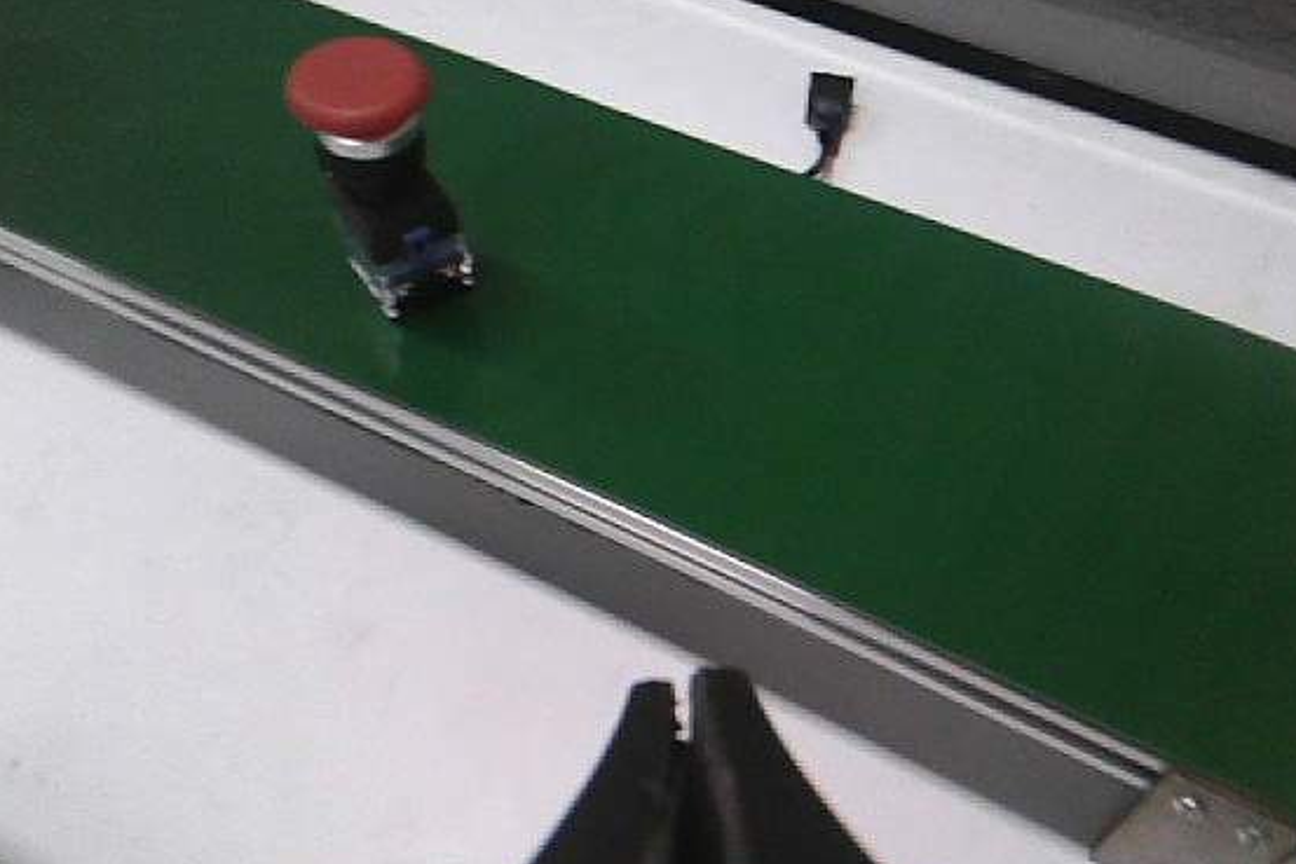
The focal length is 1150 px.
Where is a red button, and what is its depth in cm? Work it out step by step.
Pixel: (357, 85)
Edge pixels: (289, 78), (426, 95)
Apparent size = √((426 - 289)² + (95 - 78)²) = 138 px
Physical size ≈ 3.5 cm
Depth = focal length · physical size / apparent size = 1150 · 3.5 / 138 = 29.2 cm
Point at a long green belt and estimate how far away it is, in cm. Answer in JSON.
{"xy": [1135, 506], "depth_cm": 32.0}
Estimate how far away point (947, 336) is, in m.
0.355
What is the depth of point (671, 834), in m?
0.086
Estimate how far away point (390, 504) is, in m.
0.398
